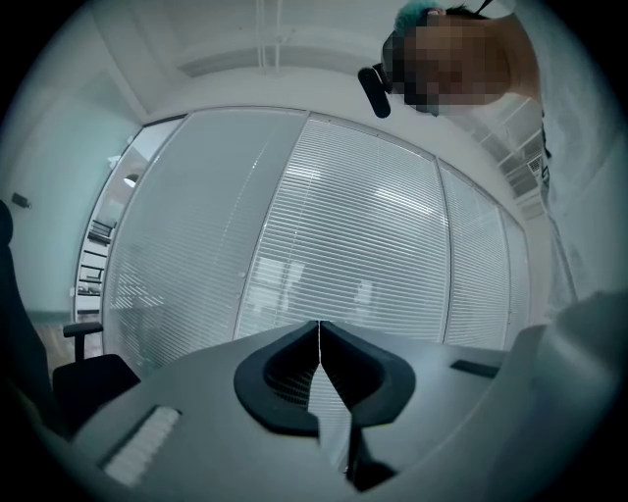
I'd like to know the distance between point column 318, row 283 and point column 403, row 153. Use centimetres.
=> 109.3 cm
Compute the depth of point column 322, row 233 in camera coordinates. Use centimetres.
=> 66.6 cm
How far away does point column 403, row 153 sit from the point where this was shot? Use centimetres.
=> 87.4 cm
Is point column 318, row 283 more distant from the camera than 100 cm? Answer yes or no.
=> no
